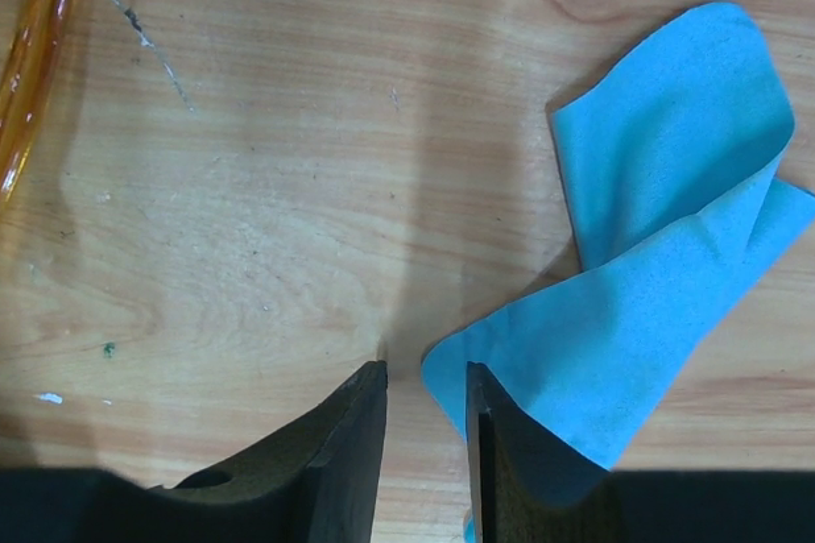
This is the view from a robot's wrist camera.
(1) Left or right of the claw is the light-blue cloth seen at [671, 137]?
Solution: Right.
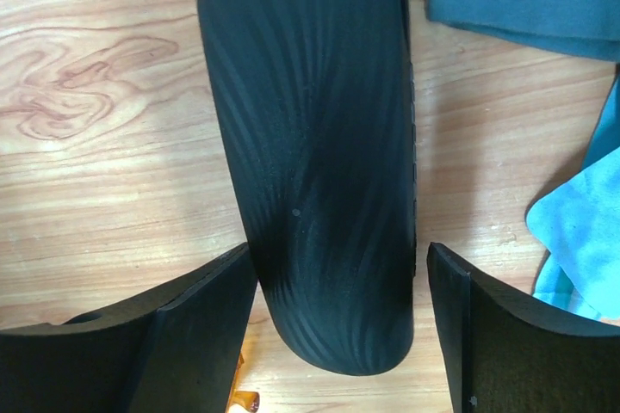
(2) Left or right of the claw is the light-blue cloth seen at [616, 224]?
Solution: Right.
